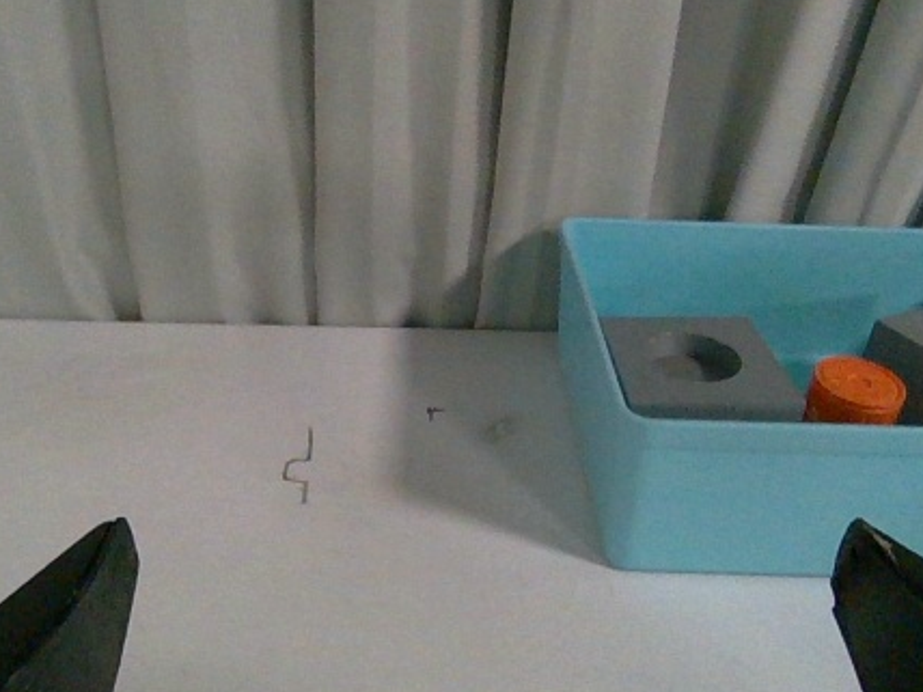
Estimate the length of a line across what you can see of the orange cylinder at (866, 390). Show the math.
True size ≈ 4.7 cm
Edge pixels: (809, 390), (904, 390)
Apparent size = 904 − 809 = 95 px
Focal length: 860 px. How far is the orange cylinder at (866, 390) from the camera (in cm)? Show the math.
Depth = focal length × true size ÷ apparent size = 860 × 4.7 ÷ 95 = 42.5 cm
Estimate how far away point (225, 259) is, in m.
0.62
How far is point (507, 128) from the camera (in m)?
0.56
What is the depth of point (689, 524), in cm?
42.1
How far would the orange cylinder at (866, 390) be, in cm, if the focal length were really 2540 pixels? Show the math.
Depth = focal length × true size ÷ apparent size = 2540 × 4.7 ÷ 95 = 125.7 cm
